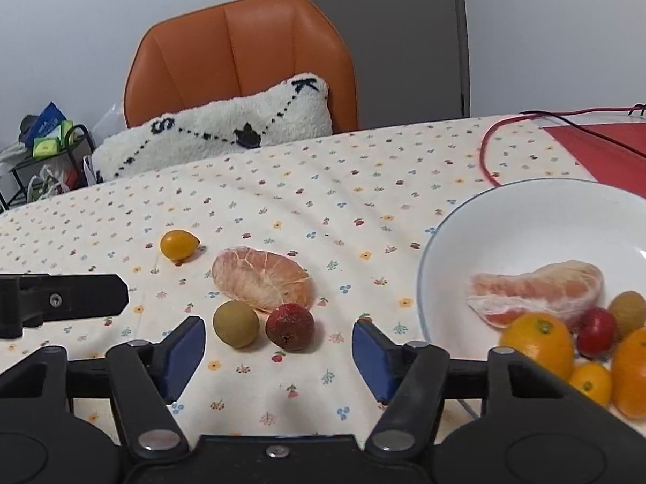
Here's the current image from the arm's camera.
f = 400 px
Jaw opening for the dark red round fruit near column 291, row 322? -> It's about 0.026 m across.
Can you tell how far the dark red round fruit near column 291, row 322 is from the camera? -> It's roughly 0.206 m from the lens.
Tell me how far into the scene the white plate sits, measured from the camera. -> The white plate sits about 0.220 m away.
